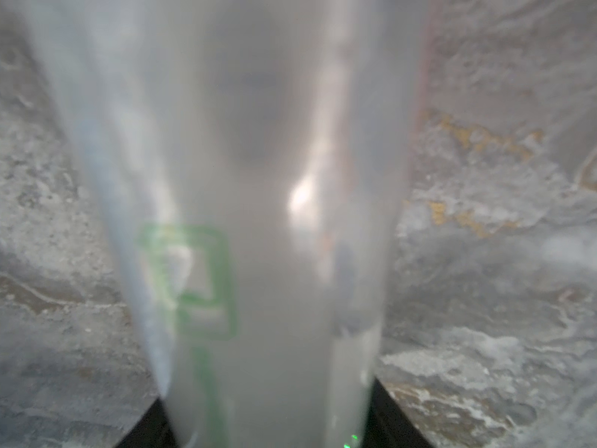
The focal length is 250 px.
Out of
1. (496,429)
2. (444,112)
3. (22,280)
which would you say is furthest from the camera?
(496,429)

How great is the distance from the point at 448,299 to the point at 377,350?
0.098 ft

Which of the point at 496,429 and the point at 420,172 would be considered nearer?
the point at 420,172

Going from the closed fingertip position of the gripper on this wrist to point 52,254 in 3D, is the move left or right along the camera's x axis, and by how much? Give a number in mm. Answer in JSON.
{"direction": "left", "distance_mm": 79}

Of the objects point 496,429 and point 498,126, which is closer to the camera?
point 498,126

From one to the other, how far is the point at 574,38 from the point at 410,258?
0.057 meters

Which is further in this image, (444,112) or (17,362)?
(17,362)

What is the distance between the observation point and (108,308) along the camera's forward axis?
91mm

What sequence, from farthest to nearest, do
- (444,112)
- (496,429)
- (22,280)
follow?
1. (496,429)
2. (22,280)
3. (444,112)

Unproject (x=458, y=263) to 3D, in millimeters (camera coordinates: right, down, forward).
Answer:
(48, 11, 80)

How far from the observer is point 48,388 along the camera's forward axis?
11.2cm

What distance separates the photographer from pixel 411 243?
7.8 cm

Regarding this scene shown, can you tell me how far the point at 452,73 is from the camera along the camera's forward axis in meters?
0.061

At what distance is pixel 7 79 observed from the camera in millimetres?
60

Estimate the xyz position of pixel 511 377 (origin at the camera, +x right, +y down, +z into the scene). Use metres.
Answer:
(0.078, 0.053, 0.100)

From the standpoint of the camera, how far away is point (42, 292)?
88mm

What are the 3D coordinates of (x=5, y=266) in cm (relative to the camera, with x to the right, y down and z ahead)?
(-10.8, 1.5, 8.3)

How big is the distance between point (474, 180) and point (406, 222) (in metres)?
0.019

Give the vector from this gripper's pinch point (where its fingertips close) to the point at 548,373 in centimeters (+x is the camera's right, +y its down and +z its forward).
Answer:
(9.7, 0.1, 0.3)

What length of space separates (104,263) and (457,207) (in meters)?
0.113

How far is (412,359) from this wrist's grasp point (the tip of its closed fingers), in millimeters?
49

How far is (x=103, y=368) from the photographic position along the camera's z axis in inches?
4.12

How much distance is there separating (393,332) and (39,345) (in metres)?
0.146

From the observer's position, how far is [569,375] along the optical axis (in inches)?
3.89

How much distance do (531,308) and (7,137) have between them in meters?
0.167

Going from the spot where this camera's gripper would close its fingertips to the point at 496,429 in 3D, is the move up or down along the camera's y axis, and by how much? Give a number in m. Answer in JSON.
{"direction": "down", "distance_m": 0.030}

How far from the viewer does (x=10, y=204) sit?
0.074 m
